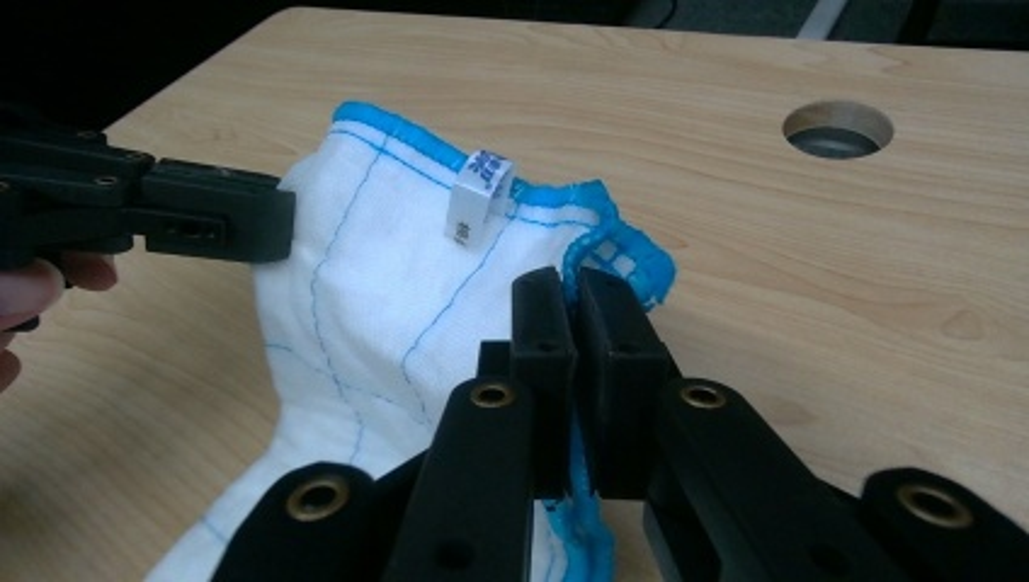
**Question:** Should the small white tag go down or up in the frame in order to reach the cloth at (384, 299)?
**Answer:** Down.

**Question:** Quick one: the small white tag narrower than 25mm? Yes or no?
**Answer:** Yes.

